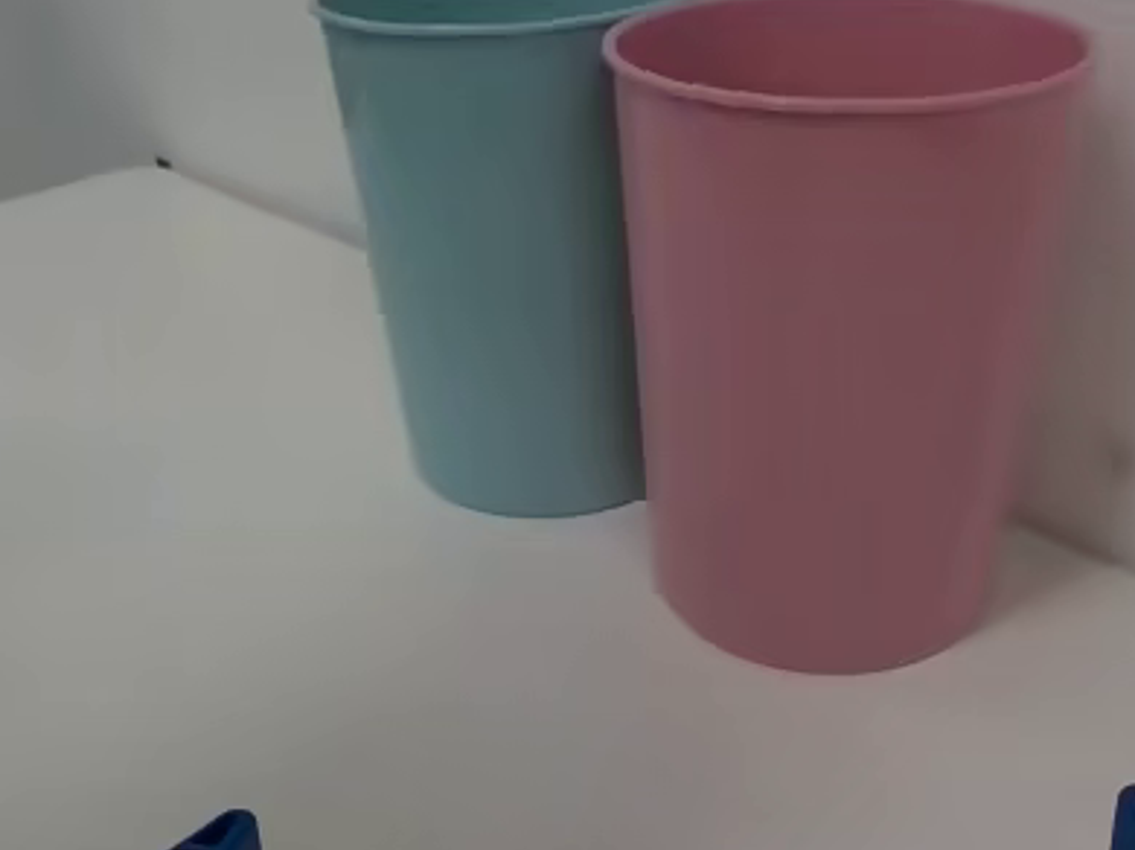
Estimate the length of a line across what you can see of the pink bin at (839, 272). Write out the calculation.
True size ≈ 13.9 cm
Opposite edges: (638, 331), (1034, 331)
Apparent size = 1034 − 638 = 396 px
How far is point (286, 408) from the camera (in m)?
0.627
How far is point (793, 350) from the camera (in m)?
0.372
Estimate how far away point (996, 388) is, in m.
0.395
